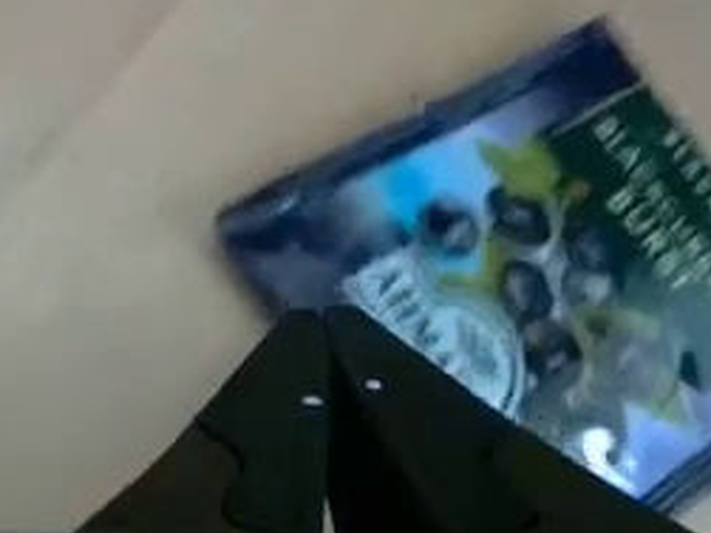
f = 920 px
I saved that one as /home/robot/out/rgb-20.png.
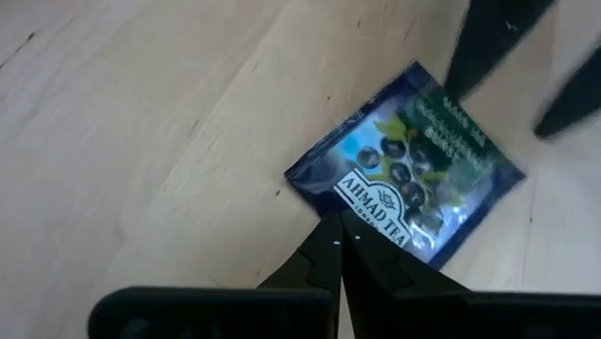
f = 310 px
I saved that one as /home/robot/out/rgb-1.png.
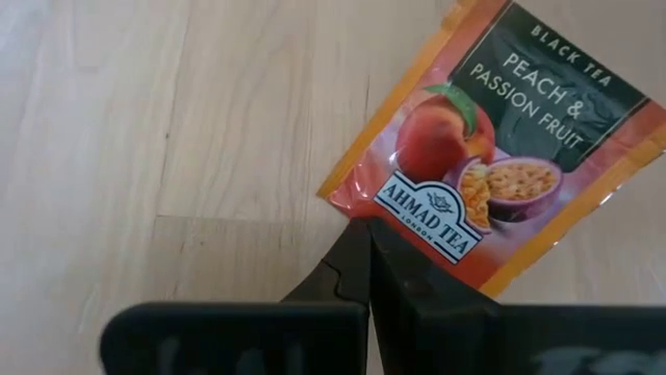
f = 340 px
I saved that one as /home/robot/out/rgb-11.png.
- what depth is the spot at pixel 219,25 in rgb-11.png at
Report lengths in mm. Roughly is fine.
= 114
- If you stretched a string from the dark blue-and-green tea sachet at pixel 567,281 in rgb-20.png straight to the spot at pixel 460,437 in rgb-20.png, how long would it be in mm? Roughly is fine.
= 65
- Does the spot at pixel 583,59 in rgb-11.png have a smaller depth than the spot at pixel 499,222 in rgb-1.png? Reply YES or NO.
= YES.
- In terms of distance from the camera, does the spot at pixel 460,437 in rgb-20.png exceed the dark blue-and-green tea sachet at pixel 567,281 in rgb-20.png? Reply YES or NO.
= NO.
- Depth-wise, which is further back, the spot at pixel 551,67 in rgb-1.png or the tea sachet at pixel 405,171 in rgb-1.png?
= spot at pixel 551,67 in rgb-1.png
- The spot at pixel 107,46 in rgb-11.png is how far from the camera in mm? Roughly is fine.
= 110
